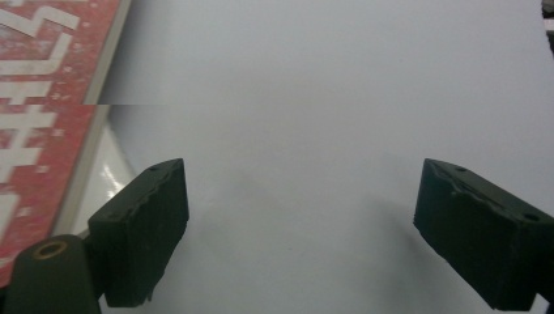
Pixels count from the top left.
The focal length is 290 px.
* **the red cover at (39, 98) depth value:** 3.9 inches
* **the surface at (346, 204) range from camera:** 4.3 inches
* **depth separation the surface at (292, 268) to the surface at (345, 76):** 1.7 inches
* **distance camera to the surface at (320, 93):** 5.3 inches
* **farther one between the surface at (393, 174) and the surface at (467, 45):** the surface at (467, 45)
* **range to the surface at (295, 289):** 3.7 inches
